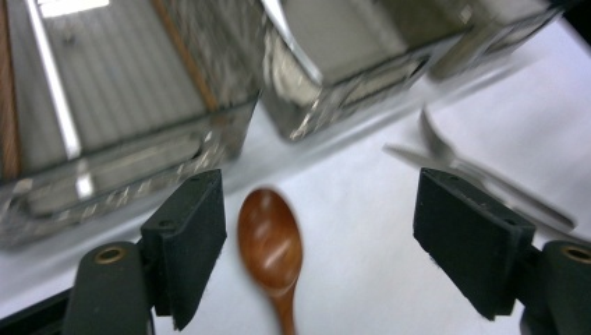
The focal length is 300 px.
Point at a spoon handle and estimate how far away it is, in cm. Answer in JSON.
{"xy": [282, 300], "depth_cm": 18.4}
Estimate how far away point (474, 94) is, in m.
0.315
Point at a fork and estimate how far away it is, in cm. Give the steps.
Position in the image: (522, 201)
Edge pixels: (420, 126), (552, 227)
Size in the image = √((552 − 420)² + (227 − 126)²) = 166 px
Actual size ≈ 15.0 cm
Depth = focal length × actual size ÷ size in the image = 300 × 15.0 ÷ 166 = 27.1 cm
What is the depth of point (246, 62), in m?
0.159
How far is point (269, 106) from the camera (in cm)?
22.8
